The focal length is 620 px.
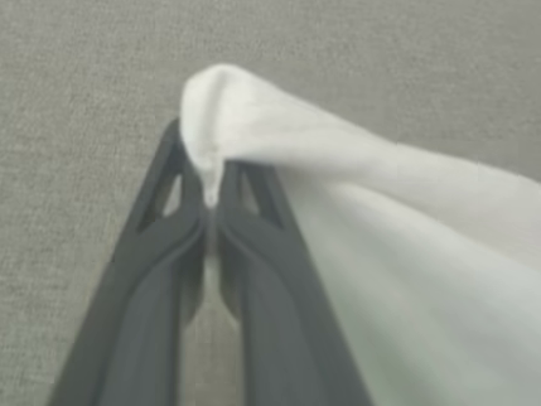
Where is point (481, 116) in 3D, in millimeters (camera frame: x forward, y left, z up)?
(295, -100, 41)

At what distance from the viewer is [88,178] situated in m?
0.235

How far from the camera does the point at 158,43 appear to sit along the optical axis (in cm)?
30.0

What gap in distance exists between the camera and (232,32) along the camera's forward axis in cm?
31.5

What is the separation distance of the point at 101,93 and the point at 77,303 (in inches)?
4.07

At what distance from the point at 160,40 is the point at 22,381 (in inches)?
7.00

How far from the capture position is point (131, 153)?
24.7 cm

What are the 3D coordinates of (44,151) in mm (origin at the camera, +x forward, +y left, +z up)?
(239, 89, 20)

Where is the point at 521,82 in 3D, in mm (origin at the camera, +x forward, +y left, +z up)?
(321, -131, 63)

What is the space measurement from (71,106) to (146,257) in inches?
7.96

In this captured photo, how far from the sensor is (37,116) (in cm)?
25.2

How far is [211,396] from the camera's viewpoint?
186mm

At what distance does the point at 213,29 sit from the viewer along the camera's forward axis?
12.39 inches

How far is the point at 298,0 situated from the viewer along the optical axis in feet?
1.156

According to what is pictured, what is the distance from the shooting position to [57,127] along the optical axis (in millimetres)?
249
